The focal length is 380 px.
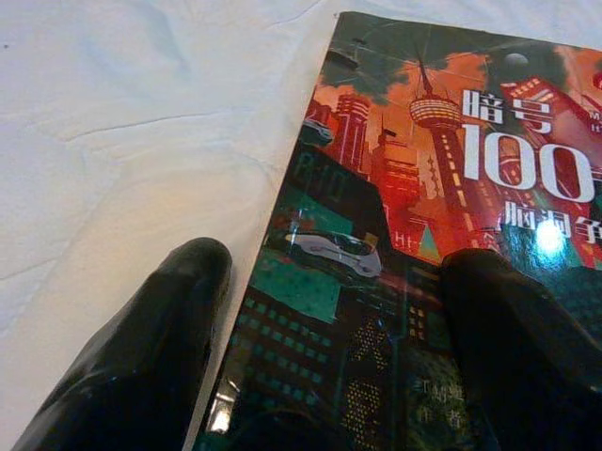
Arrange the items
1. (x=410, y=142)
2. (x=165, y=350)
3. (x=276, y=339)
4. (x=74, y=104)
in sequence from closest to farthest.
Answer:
(x=165, y=350) < (x=276, y=339) < (x=410, y=142) < (x=74, y=104)

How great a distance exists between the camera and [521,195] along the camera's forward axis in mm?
118

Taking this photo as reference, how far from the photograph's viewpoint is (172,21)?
0.656 ft

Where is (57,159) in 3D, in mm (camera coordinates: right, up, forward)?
(-91, 26, 141)

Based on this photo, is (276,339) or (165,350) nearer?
(165,350)

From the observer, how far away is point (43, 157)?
142 mm

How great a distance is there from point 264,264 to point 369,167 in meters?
0.046

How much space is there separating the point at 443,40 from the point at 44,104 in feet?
0.557

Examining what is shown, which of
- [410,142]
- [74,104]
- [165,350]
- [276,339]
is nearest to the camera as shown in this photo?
[165,350]

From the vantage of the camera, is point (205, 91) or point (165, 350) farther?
point (205, 91)

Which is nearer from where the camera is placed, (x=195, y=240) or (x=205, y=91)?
(x=195, y=240)

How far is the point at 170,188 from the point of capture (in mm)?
135

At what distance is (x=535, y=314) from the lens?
0.066 meters

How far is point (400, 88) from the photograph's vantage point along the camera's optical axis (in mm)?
141

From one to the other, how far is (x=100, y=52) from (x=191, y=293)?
0.164m

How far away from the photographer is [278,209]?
0.365ft

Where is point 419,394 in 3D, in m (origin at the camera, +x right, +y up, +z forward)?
(0.025, -0.037, 0.084)

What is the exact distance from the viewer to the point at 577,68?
153 mm

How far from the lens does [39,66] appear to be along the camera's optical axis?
17.3cm

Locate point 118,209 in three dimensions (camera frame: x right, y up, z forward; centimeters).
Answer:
(-6.2, 0.6, 12.9)

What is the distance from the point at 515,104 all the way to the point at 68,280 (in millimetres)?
162

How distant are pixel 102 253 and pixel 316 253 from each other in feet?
0.223

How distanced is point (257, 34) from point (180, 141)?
8.4 centimetres
